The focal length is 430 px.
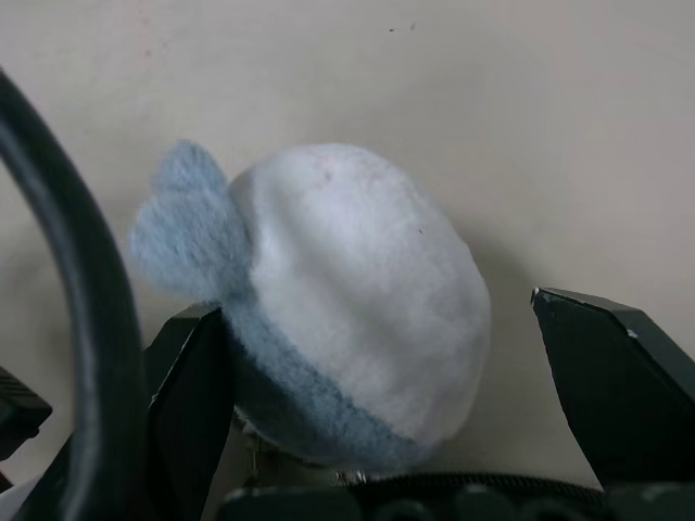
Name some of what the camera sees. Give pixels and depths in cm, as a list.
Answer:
- grey-white plush blob [348,304]: 7.4 cm

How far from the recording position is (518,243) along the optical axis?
130mm

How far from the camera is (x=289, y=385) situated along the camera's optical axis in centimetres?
7.5

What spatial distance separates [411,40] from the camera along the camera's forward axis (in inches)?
6.96

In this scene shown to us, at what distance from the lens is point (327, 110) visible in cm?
16.3

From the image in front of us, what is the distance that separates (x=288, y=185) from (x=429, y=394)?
4.9 cm

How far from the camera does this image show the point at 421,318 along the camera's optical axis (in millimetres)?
78

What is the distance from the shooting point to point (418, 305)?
78mm

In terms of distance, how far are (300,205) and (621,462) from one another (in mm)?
73

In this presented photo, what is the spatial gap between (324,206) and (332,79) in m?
0.11

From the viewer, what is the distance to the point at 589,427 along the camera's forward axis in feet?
0.27

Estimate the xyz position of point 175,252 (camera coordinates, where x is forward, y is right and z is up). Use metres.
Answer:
(0.073, -0.028, 0.001)

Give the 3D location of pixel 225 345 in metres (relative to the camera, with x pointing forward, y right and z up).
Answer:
(0.080, -0.022, -0.016)

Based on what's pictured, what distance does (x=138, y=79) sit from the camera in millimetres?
185

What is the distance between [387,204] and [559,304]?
4.3 centimetres
